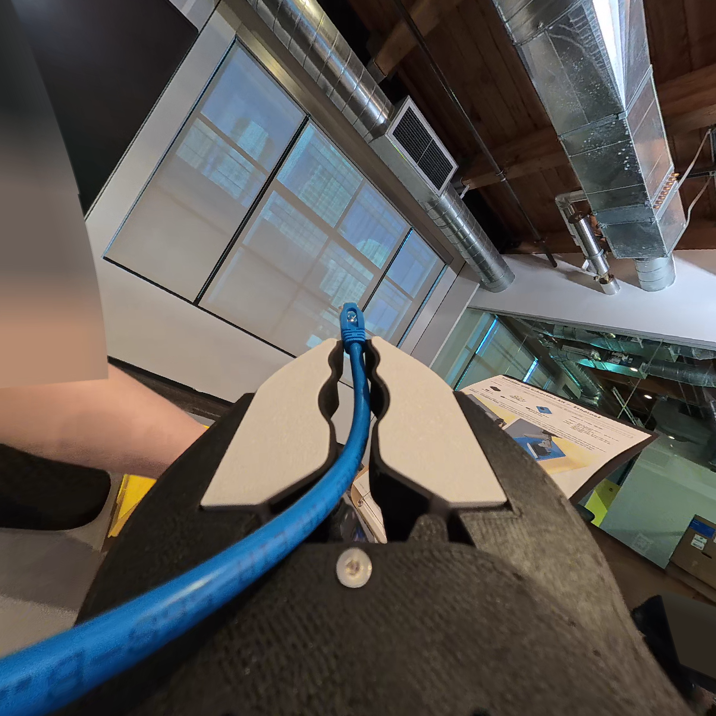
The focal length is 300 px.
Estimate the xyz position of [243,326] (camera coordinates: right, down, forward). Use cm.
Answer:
(-113.6, -31.3, 298.5)

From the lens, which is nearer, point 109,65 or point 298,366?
point 298,366

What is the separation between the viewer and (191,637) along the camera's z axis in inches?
1.69

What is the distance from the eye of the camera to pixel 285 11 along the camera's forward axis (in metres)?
1.88

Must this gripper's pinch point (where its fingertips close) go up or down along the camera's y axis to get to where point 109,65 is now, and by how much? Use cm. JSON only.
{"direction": "up", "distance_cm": 102.8}

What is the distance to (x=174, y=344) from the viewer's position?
2.69 m

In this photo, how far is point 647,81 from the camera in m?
1.44

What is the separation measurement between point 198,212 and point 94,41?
1614 millimetres

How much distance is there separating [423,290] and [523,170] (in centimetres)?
168.8

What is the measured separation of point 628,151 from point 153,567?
2384 millimetres

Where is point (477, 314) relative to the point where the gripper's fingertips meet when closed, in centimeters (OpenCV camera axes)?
(154.3, -56.0, 374.2)

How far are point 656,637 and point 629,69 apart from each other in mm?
2088

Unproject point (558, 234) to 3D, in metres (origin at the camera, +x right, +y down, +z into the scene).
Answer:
(2.204, -1.353, 3.296)

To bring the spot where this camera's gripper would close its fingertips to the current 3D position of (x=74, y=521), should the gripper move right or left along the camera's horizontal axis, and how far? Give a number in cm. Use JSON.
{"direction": "left", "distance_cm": 35.2}

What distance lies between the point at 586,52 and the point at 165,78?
1741 mm

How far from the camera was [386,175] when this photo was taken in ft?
10.36

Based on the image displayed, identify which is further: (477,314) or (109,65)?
(477,314)

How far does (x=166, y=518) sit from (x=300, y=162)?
339.9cm

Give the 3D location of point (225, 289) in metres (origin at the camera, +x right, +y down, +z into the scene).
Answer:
(-1.241, -0.642, 2.820)

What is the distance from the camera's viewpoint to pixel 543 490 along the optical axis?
6.7cm

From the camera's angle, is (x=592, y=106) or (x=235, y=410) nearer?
(x=235, y=410)

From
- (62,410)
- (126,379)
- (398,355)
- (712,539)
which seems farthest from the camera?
(712,539)

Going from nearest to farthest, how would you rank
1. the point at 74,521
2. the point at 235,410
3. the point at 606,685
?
the point at 606,685, the point at 235,410, the point at 74,521

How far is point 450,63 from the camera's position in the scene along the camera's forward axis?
7.705ft

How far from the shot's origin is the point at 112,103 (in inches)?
43.00

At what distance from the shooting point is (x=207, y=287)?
2.74 metres

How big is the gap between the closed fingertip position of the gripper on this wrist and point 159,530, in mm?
102
